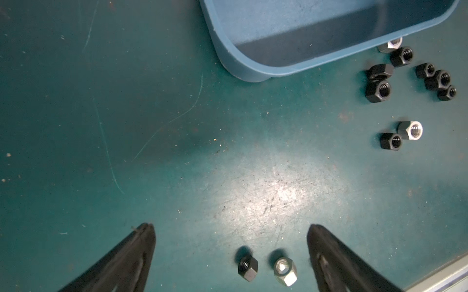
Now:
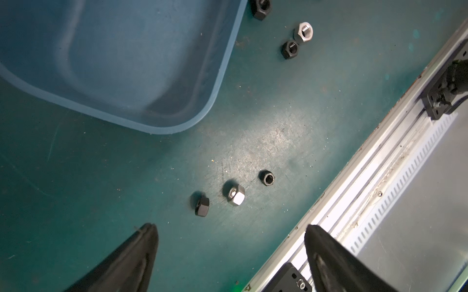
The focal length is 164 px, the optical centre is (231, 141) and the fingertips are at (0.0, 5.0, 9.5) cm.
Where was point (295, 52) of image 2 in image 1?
[397, 146]
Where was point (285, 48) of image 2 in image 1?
[388, 139]
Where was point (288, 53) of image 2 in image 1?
[389, 145]
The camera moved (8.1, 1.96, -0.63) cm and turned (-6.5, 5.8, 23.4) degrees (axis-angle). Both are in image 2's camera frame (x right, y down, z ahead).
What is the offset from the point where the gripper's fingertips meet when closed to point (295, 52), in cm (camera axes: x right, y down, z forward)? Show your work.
In image 1: (397, 146)
Lens distortion: small
Without the rotation = (397, 146) rotated by (6.5, -5.8, -23.4) degrees = (356, 69)
Disparity in x = 356 − 295 = 61 px
Pixels from centre = 356 − 231 = 125 px
Depth = (focal length × move right − pixels from centre × move ahead) / disparity = (164 × 8.1 − 125 × (-0.63)) / 61 = (1328.4 − (-78.75)) / 61 = 1407.15 / 61 = 23.1 cm
Right of the camera ≈ 9.1 cm
Down from the camera ≈ -11.8 cm
Offset = (right, down, depth) − fingertips = (9.1, -11.8, 23.1) − (0.0, 5.0, 9.5) = (9.1, -16.8, 13.6) cm
Between the fingers? no
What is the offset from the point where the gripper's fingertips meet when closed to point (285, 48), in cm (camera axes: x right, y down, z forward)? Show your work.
In image 1: (388, 139)
Lens distortion: small
Without the rotation = (388, 139) rotated by (6.5, -5.8, -23.4) degrees = (347, 66)
Disparity in x = 347 − 285 = 62 px
Pixels from centre = 347 − 231 = 116 px
Depth = (focal length × move right − pixels from centre × move ahead) / disparity = (164 × 8.1 − 116 × (-0.63)) / 62 = (1328.4 − (-73.08)) / 62 = 1401.48 / 62 = 22.6 cm
Right of the camera ≈ 7.5 cm
Down from the camera ≈ -12.1 cm
Offset = (right, down, depth) − fingertips = (7.5, -12.1, 22.6) − (0.0, 5.0, 9.5) = (7.5, -17.1, 13.1) cm
Between the fingers? no
